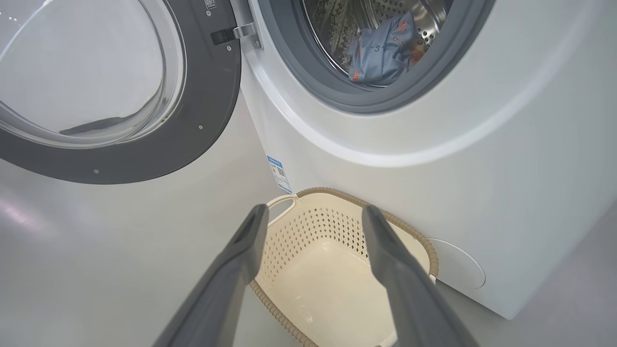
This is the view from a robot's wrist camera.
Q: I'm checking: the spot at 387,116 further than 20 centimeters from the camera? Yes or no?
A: Yes.
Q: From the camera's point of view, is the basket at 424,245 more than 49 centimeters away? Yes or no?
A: No.
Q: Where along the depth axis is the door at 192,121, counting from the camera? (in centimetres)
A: 42.8
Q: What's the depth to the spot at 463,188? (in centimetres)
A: 25.6
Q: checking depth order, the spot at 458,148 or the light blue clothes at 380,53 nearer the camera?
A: spot at 458,148
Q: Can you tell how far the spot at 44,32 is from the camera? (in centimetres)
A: 27.6
